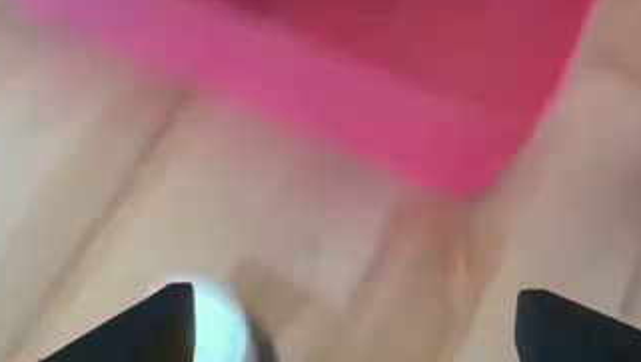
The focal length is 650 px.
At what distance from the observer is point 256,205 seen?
25.2 cm

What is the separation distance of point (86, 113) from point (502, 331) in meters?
0.189

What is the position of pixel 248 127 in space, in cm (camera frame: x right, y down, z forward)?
(-3.0, -2.2, 26.9)

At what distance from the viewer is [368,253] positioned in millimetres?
241

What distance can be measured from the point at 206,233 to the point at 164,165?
0.119 feet

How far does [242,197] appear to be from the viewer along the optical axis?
10.00 inches

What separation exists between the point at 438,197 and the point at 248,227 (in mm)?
74

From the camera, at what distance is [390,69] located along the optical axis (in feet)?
0.915

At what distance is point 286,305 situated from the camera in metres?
0.233

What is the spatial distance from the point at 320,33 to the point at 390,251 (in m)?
0.106

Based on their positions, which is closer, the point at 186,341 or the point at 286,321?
the point at 186,341

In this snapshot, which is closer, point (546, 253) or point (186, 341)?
point (186, 341)

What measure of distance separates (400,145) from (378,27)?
0.269 feet

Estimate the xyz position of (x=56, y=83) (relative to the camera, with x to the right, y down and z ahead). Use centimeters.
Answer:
(-11.7, -4.3, 28.3)

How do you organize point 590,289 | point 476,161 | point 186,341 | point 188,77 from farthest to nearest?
point 188,77, point 590,289, point 476,161, point 186,341

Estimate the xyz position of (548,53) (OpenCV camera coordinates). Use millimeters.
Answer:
(97, -54, 280)

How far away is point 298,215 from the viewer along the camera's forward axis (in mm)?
249

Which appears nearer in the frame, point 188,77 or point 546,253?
point 546,253

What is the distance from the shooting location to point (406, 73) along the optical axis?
27.8cm

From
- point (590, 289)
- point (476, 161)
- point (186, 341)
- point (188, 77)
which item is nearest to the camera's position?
point (186, 341)

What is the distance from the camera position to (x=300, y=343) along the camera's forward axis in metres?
0.227

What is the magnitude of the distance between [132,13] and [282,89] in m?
0.065

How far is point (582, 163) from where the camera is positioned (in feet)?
0.837
